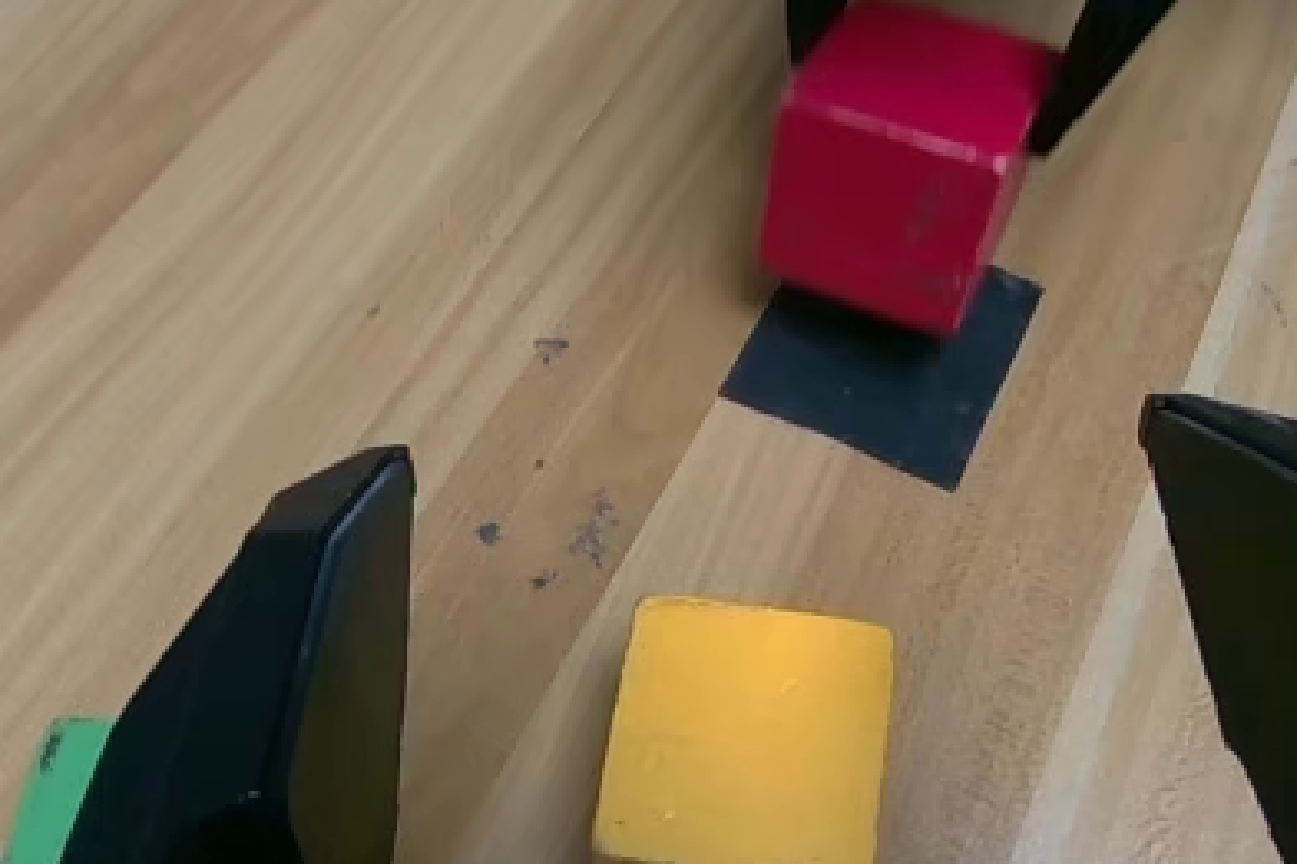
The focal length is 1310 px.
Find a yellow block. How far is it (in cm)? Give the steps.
Position in the image: (746, 756)
Endpoints: (605, 747), (880, 786)
Size in the image = sqrt((880 - 605)^2 + (786 - 747)^2) = 278 px
True size: about 3.8 cm
Depth = focal length * true size / size in the image = 1310 * 3.8 / 278 = 17.9 cm
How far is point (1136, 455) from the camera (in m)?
0.25
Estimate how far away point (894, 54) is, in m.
0.23
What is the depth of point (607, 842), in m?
0.18
